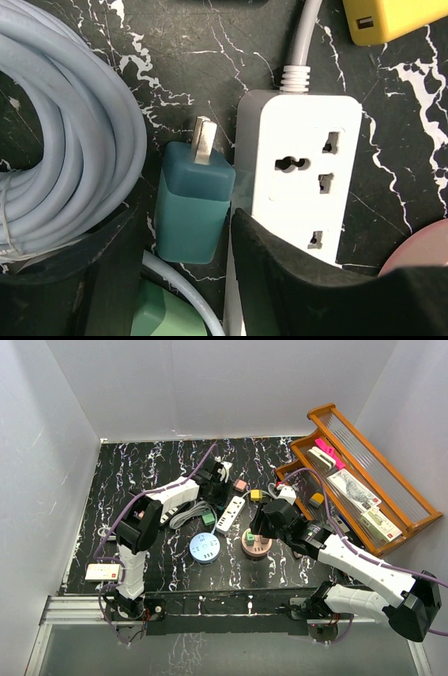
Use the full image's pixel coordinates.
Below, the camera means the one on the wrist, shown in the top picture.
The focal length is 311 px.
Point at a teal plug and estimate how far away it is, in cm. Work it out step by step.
Position in the image: (192, 205)
Edge pixels: (184, 262), (207, 117)
Apparent size = √((207 - 184)² + (262 - 117)²) = 147 px
Physical size ≈ 6.2 cm
Depth = focal length × physical size / apparent size = 311 × 6.2 / 147 = 13.1 cm
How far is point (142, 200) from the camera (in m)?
0.164
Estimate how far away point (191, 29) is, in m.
0.144
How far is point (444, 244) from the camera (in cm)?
18.4
